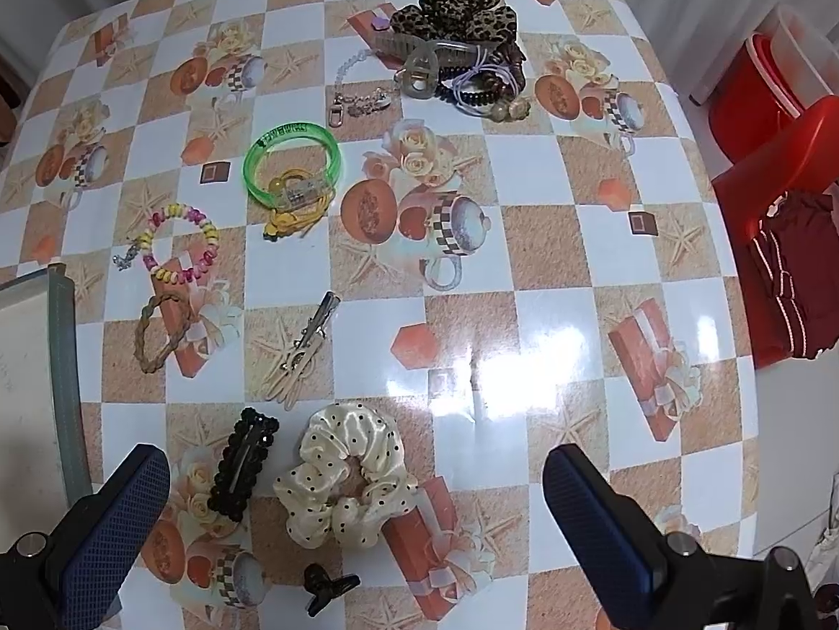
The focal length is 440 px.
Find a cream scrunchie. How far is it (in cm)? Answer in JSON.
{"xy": [344, 431], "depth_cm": 27.4}
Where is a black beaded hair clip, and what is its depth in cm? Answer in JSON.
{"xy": [251, 437], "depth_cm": 29.0}
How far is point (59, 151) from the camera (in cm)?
37.7
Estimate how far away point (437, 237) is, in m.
0.314
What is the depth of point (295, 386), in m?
0.302
